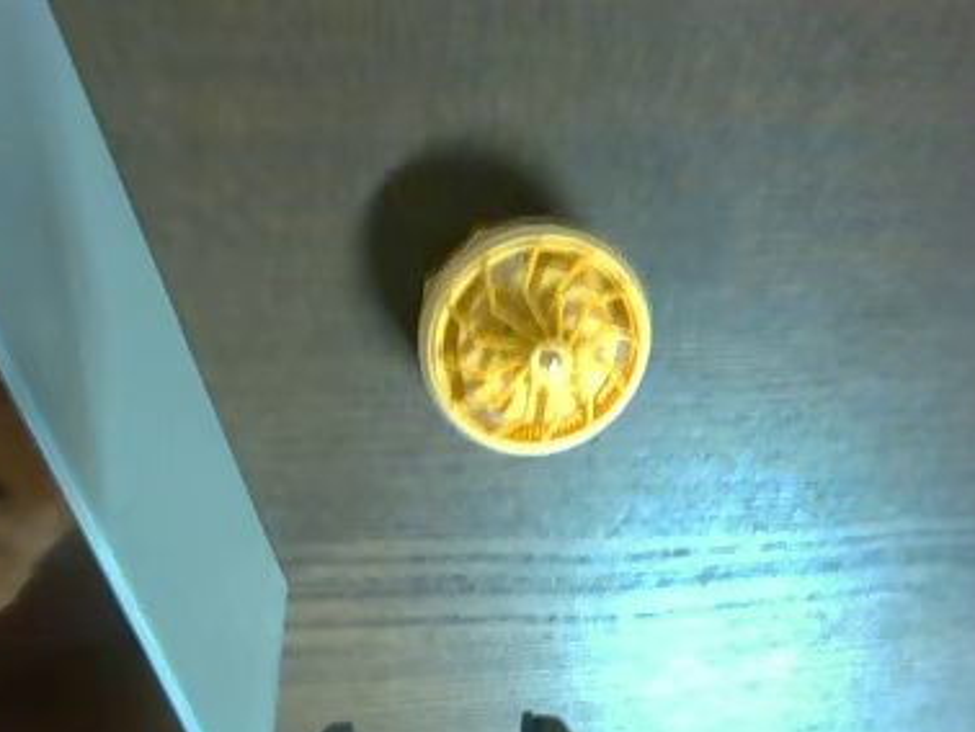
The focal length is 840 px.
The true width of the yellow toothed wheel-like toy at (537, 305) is 5 cm.
